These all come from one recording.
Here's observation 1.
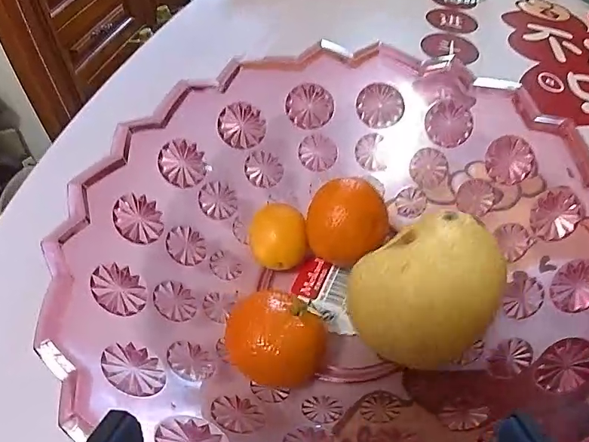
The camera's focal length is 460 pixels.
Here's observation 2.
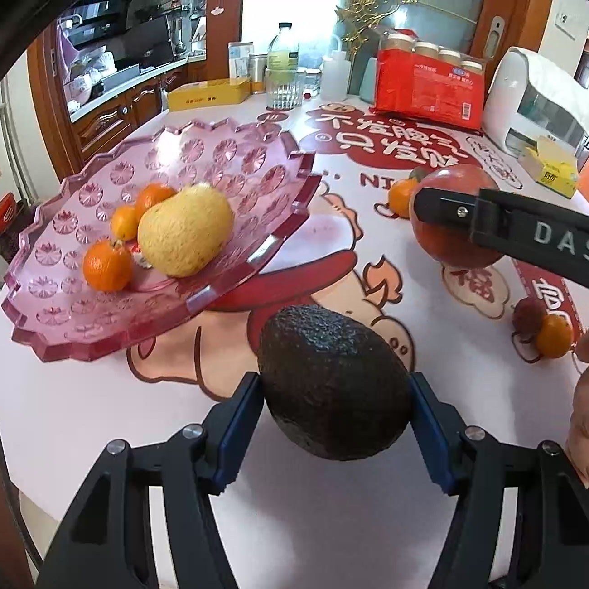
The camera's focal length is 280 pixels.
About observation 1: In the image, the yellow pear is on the right.
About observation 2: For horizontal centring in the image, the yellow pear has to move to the right.
